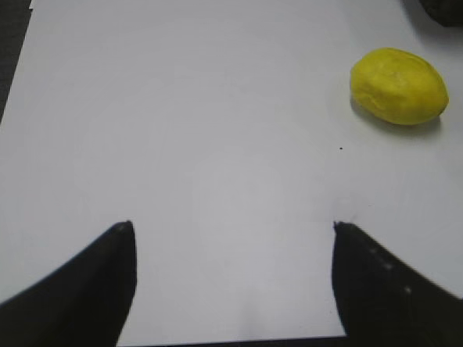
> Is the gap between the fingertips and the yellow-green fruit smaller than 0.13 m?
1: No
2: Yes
1
